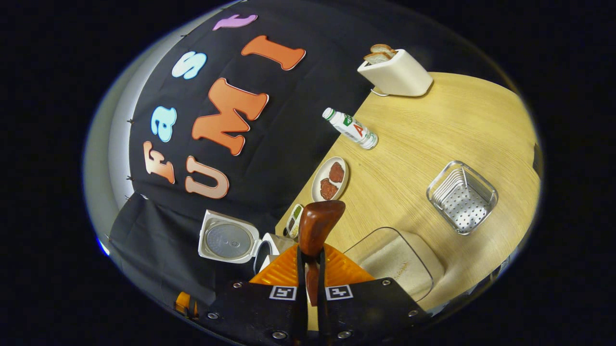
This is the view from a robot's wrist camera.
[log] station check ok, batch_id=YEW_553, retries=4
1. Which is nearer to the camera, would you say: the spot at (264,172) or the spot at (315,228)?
the spot at (315,228)
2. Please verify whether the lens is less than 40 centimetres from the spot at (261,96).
no
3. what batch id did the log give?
YEW_553
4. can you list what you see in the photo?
there's a white toaster with bread, a white and green bottle, a plate with brown patties, a metal basket, a clear tray, an open waffle-maker-like appliance and big colourful letters on a black backdrop.
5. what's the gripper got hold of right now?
something with a reddish-brown wooden end
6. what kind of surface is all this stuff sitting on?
a light wooden table
